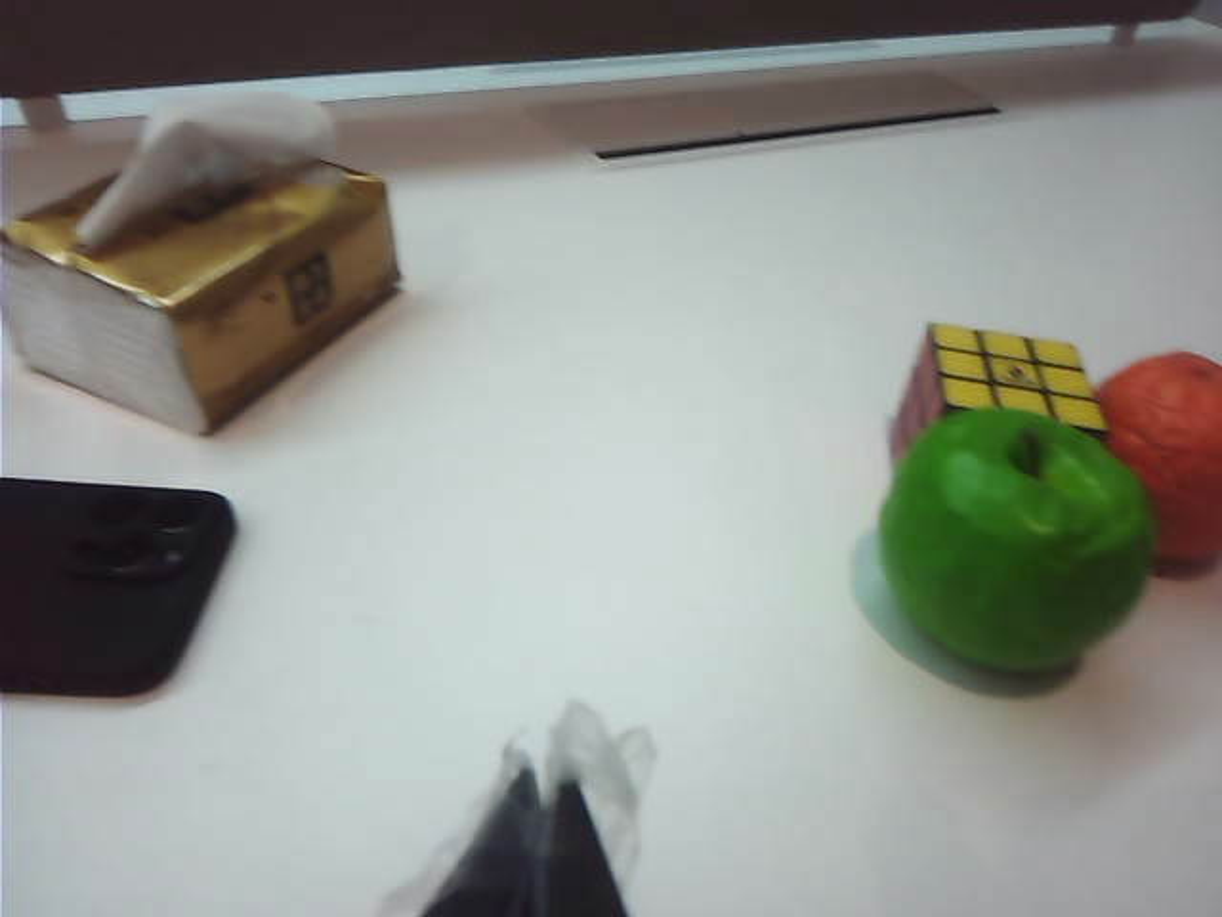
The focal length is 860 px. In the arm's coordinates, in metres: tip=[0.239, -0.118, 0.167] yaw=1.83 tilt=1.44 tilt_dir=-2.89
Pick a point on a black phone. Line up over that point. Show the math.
Black phone: pixel (107, 564)
Spot straight below the gripper: below the image
Gap right in the image ≈ -0.153 m
Gap up in the image ≈ 0.149 m
Image right, in the arm's axes = (cos(yaw), sin(yaw)) = (cos(1.83), sin(1.83)) = (-0.256, 0.967)
Image up, in the arm's axes = (-sin(yaw), cos(yaw)) = (-0.967, -0.256)
Move = gap right × image right + gap up × image up = -0.153 × (-0.256, 0.967) + 0.149 × (-0.967, -0.256) = (-0.105, -0.186) m
Goal = tip + move = (0.239, -0.118) + (-0.105, -0.186) = (0.134, -0.304) m
Length of the move = √((-0.105)² + (-0.186)²) = 0.214 m
Already lined up (within 0.02 m)? 0.214 ≥ 0.02, so no
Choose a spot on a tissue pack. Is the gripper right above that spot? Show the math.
Tissue pack: pixel (176, 319)
Spot straight below the gripper: below the image
Gap right in the image ≈ -0.151 m
Gap up in the image ≈ 0.226 m
Image right, in the arm's axes = (cos(yaw), sin(yaw)) = (cos(1.83), sin(1.83)) = (-0.256, 0.967)
Image up, in the arm's axes = (-sin(yaw), cos(yaw)) = (-0.967, -0.256)
Move = gap right × image right + gap up × image up = -0.151 × (-0.256, 0.967) + 0.226 × (-0.967, -0.256) = (-0.180, -0.204) m
Goal = tip + move = (0.239, -0.118) + (-0.180, -0.204) = (0.059, -0.322) m
Length of the move = √((-0.180)² + (-0.204)²) = 0.272 m
Lined up (within 0.02 m)? 0.272 ≥ 0.02, so no
